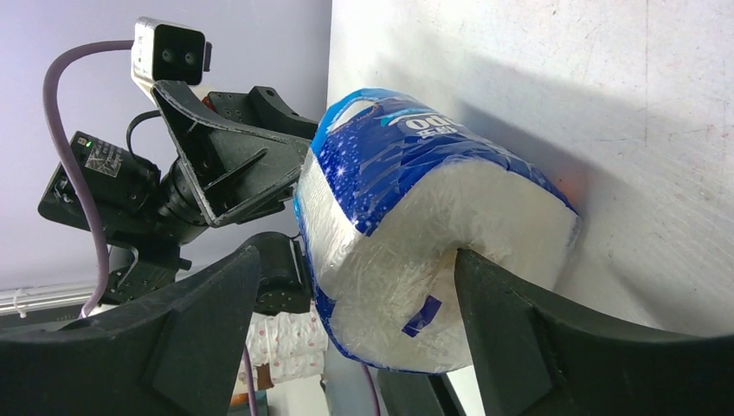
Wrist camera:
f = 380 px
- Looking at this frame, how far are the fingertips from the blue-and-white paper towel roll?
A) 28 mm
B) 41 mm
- B) 41 mm
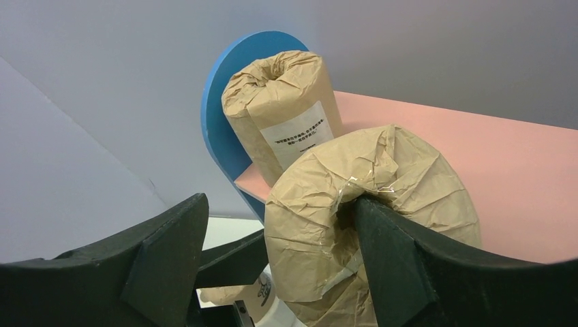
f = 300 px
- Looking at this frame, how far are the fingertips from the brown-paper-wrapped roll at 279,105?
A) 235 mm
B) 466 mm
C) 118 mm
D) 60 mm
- C) 118 mm
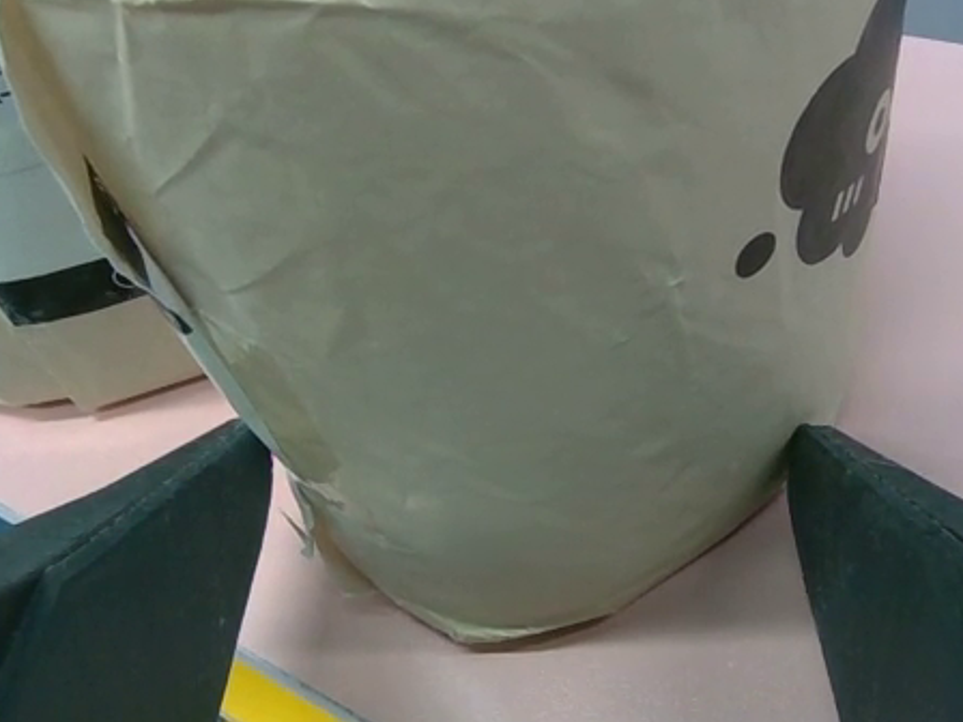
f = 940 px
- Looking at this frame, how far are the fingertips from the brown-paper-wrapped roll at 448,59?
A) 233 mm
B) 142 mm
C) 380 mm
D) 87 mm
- D) 87 mm
